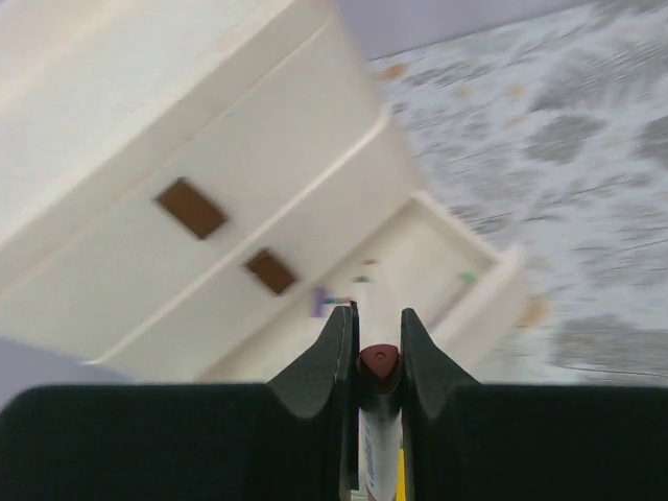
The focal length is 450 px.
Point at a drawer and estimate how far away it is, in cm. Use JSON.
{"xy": [255, 159], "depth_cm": 25.6}
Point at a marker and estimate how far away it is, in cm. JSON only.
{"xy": [378, 364], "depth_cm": 12.0}
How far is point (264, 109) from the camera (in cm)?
24.2
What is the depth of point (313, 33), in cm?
23.3
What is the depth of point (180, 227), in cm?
25.7
